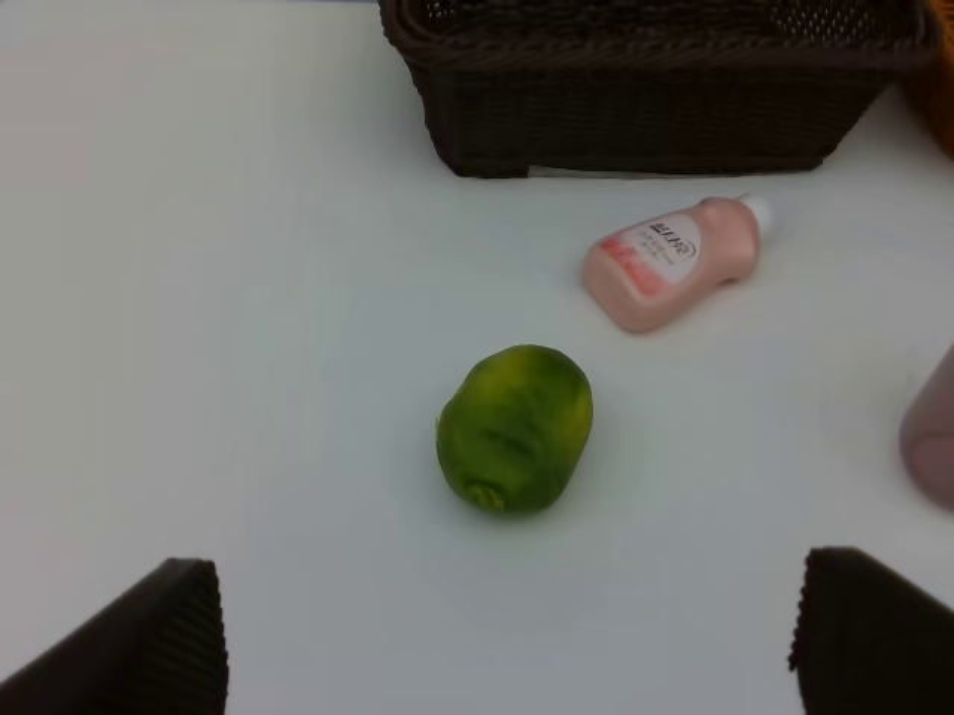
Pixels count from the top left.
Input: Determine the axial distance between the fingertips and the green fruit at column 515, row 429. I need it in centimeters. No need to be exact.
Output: 22
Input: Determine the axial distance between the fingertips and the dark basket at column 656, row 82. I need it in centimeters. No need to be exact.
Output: 36
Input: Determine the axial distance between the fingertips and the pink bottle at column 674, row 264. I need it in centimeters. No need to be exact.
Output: 32
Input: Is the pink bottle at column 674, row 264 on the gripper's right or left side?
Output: right
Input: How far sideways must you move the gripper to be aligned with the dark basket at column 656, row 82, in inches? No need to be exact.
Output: right by 3
